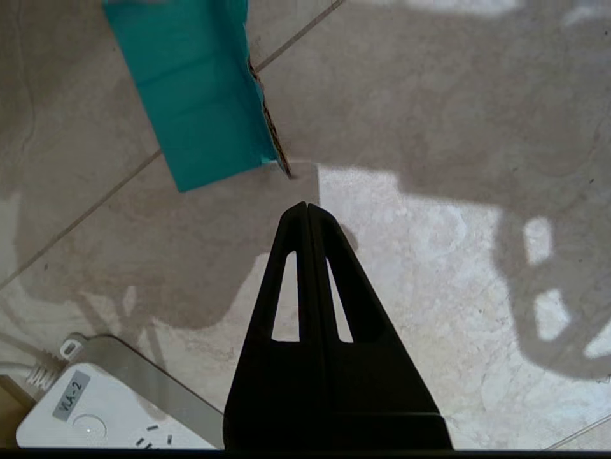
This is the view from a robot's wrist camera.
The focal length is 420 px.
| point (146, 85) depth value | 233 millimetres |
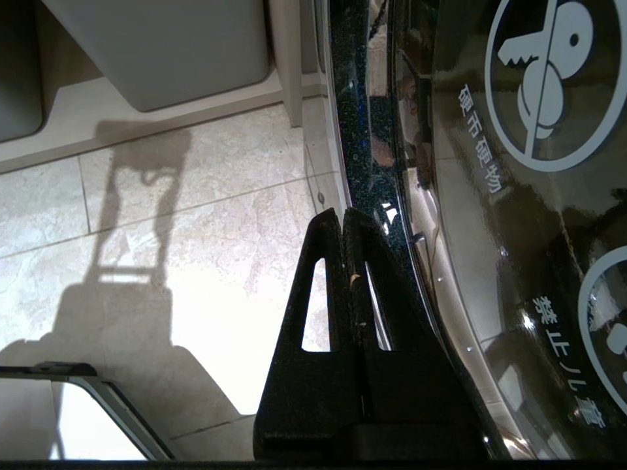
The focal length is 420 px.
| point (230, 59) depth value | 608 millimetres |
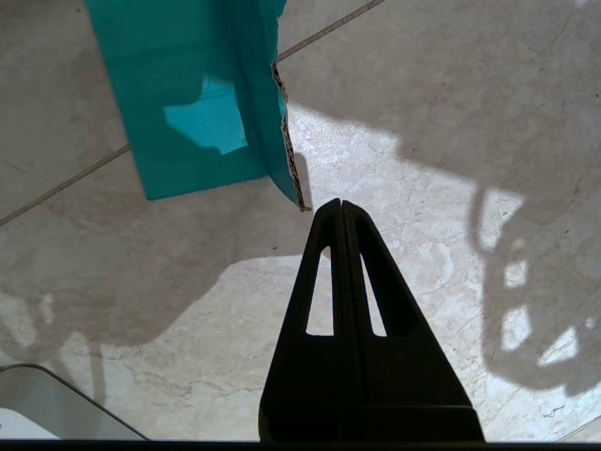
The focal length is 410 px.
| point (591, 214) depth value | 250 millimetres |
